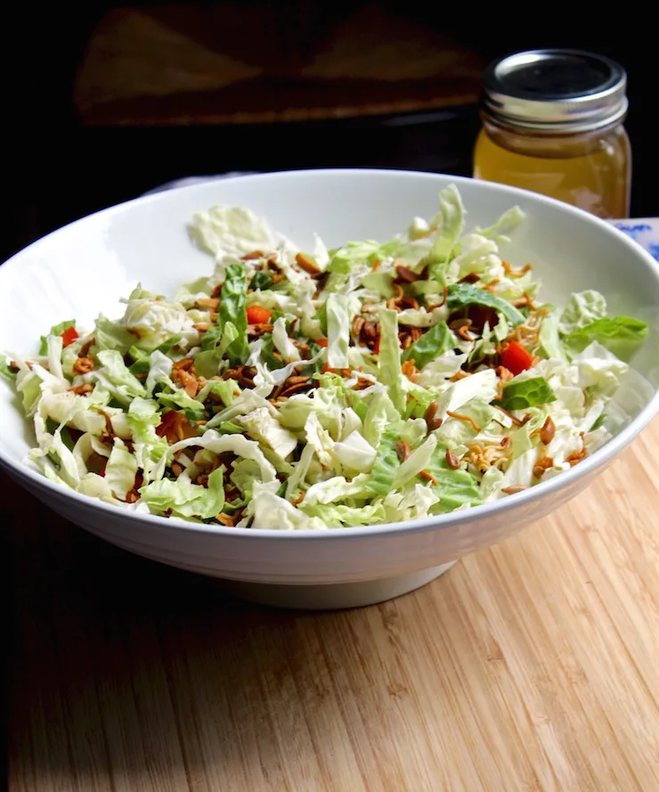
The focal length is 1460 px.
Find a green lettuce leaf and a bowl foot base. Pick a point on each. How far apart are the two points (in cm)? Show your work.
Green lettuce leaf: at (391, 358), depth ≈ 58.9 cm
Bowl foot base: at (333, 591), depth ≈ 55.2 cm
Offset across the image ≈ 9.2 cm
Depth offset = 58.9 - 55.2 = 3.7 cm
Total distance = √(offset across the image² + depth offset²) = √(9.2² + 3.7²) = 9.9 cm
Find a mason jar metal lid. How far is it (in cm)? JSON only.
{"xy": [555, 90], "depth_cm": 76.3}
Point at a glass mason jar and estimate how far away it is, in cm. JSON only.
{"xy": [557, 128], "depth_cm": 74.7}
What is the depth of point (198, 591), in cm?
56.8
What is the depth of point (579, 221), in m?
0.66
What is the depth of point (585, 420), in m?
0.58
